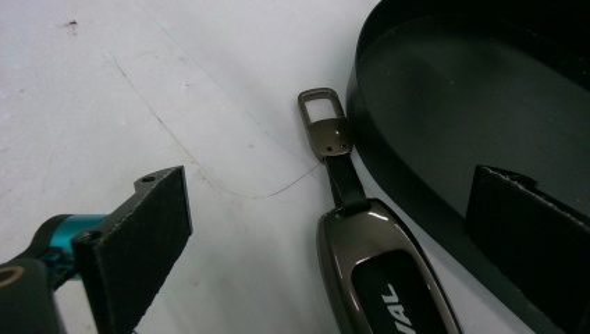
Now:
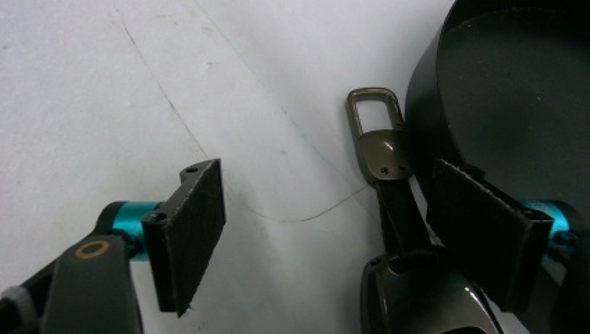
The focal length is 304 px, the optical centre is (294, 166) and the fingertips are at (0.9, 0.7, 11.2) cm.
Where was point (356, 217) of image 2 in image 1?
[313, 188]
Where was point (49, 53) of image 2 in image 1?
[58, 91]
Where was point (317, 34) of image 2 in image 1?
[272, 53]
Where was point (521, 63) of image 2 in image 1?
[435, 57]
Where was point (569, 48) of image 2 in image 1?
[473, 42]
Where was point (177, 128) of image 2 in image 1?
[165, 137]
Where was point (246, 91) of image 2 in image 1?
[218, 102]
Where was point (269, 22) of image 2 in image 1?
[232, 48]
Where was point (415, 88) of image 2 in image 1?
[350, 85]
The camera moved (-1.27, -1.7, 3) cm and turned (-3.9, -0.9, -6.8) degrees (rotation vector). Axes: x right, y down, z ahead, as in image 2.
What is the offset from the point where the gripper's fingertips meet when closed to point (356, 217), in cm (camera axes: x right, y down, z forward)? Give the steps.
In image 1: (313, 188)
Lens distortion: small
With the camera's turn undone = (313, 188) rotated by (3.9, 0.9, 6.8) degrees = (316, 170)
Parallax in y = 170 - 217 = -47 px
Pixels from centre = 170 - 166 = 4 px
Depth = (focal length * move down - pixels from centre * move ahead) / parallax = (304 * (-1.7) - 4 * 3) / (-47) = (-516.8 - 12) / (-47) = -528.8 / (-47) = 11.3 cm
Right of the camera = (x - centre x) * depth / focal length = (356 - 294) * 11.3 / 304 = 2.3 cm
Down from the camera = (y - centre y) * depth / focal length = (217 - 166) * 11.3 / 304 = 1.9 cm
From the fingertips = (right, down, depth) - fingertips = (2.3, 1.9, 11.3) - (0.9, 0.7, 11.2) = (1.4, 1.2, 0.1) cm
Would closing now pinch that exact spot? maybe
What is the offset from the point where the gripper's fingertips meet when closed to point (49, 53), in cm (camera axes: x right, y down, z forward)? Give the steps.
In image 1: (58, 91)
Lens distortion: small
With the camera's turn undone = (58, 91) rotated by (3.9, 0.9, 6.8) degrees = (72, 42)
Parallax in x = 72 - 49 = 23 px
Pixels from centre = 72 - 294 = -222 px
Depth = (focal length * move right - pixels from centre * move ahead) / parallax = (304 * (-1.27) - (-222) * 3) / 23 = (-386.08 - (-666)) / 23 = 279.92 / 23 = 12.2 cm
Right of the camera ≈ -10.0 cm
Down from the camera ≈ -4.6 cm
From the fingertips = (right, down, depth) - fingertips = (-10.0, -4.6, 12.2) - (0.9, 0.7, 11.2) = (-10.9, -5.3, 1.0) cm
Would closing now pinch that exact spot? no
